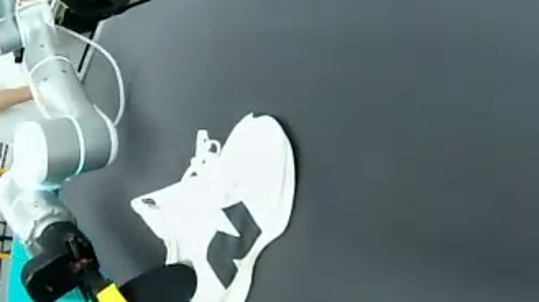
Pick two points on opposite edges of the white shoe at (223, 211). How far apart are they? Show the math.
True span ≈ 20.4 cm
Endpoints: (197, 136), (250, 284)
Span in pixels = sqrt((250 - 197)^2 + (284 - 136)^2) = 157 px
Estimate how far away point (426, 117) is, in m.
0.323
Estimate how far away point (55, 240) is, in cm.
42.9
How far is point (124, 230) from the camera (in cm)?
69.6
